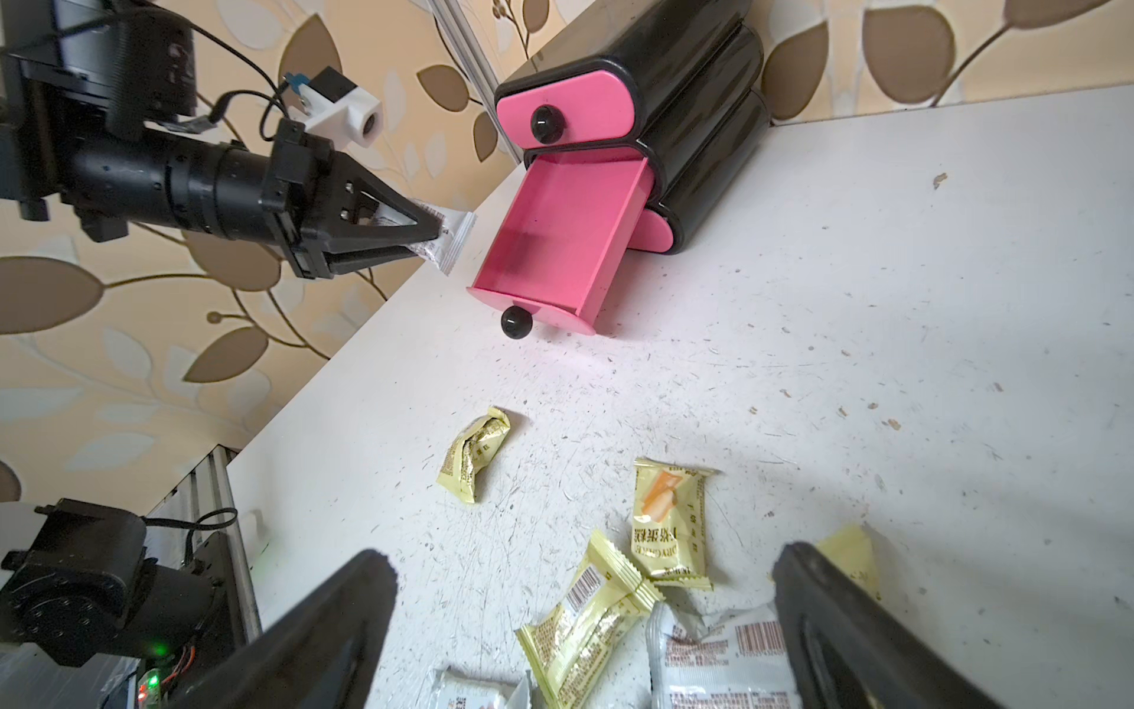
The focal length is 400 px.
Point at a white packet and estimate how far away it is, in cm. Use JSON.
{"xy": [718, 658], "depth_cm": 19.1}
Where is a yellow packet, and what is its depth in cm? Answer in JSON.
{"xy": [667, 547], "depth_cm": 23.1}
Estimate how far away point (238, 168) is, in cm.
26.1
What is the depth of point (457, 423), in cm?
40.5
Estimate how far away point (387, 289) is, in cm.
74.3
